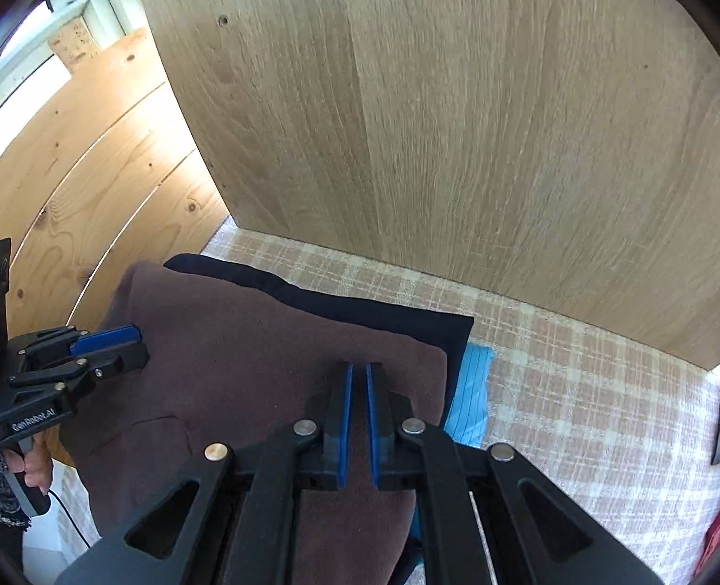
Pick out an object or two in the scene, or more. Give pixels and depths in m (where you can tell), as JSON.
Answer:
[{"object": "checked bedcover", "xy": [569, 382], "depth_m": 0.161}, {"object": "navy garment", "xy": [382, 312]}]

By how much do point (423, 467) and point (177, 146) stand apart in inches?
13.97

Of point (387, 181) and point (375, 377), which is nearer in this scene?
point (375, 377)

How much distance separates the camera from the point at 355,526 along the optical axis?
3.69 inches

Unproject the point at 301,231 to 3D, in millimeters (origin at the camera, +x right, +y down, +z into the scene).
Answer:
(-55, -57, 262)

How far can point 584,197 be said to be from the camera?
108 millimetres

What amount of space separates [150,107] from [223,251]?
19.5cm

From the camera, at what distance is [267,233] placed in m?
0.29

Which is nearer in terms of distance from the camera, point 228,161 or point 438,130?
point 438,130

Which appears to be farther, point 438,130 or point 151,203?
point 151,203

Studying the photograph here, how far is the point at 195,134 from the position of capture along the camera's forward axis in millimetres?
196

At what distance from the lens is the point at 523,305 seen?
0.20 meters

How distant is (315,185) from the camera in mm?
204

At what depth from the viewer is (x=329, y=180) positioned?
0.19m

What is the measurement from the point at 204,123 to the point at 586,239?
0.28 m

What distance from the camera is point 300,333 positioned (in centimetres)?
14.0

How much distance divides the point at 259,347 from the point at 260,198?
0.16 metres

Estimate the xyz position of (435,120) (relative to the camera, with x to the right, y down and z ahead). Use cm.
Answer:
(3.6, -8.4, 11.9)
